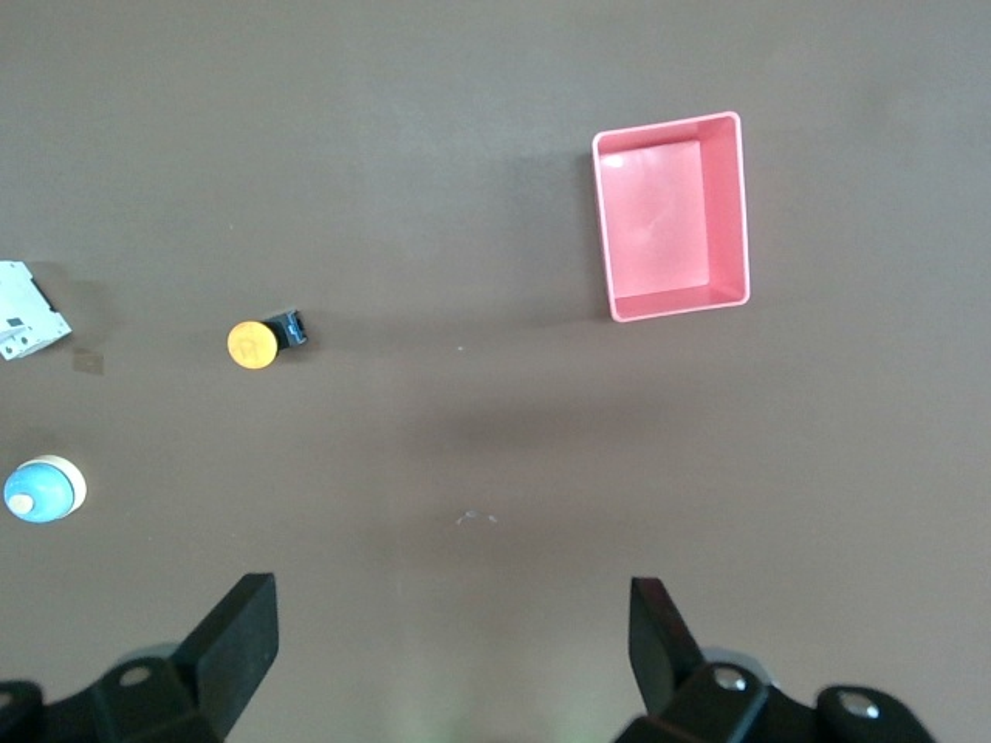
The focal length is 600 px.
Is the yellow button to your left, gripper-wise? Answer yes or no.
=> yes
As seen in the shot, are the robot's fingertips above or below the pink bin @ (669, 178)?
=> below
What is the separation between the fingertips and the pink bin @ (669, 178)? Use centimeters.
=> 44.7 cm
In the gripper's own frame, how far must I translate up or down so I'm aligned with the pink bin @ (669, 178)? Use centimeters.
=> up 18.6 cm
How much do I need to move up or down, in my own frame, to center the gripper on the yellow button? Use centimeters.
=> up 4.4 cm
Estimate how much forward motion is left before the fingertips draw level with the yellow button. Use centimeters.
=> 32.4 cm
